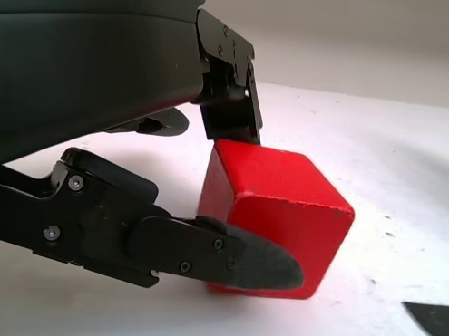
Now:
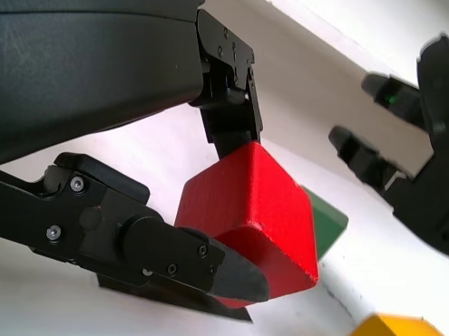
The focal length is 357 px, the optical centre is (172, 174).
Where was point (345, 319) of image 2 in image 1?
out of view
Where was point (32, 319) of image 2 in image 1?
out of view
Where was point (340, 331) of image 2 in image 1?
out of view
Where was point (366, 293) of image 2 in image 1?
out of view
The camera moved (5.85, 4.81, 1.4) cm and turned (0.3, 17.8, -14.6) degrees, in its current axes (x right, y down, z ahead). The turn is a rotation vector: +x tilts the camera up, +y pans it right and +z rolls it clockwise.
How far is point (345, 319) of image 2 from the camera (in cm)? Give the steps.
Same point in image 1: out of view, so can't triangulate
Depth ≈ 20.2 cm
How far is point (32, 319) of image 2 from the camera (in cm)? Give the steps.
Same point in image 1: out of view, so can't triangulate
Depth ≈ 11.2 cm
